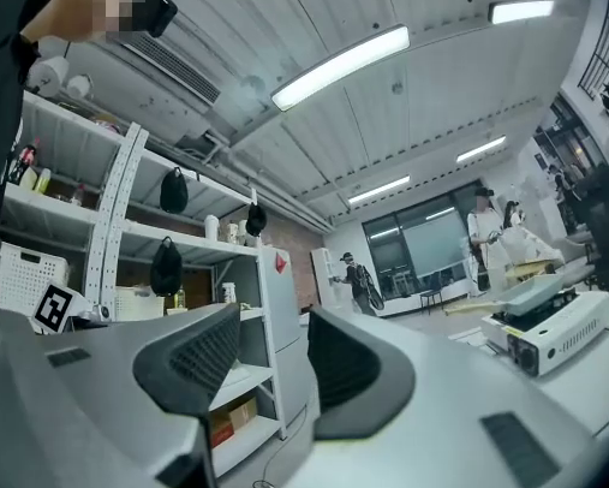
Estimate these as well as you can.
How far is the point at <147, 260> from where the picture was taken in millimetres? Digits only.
1054
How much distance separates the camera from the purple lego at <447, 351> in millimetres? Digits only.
Not in the image.
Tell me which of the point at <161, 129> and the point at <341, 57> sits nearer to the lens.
point at <341, 57>
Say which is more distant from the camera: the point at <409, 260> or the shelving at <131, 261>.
point at <409, 260>
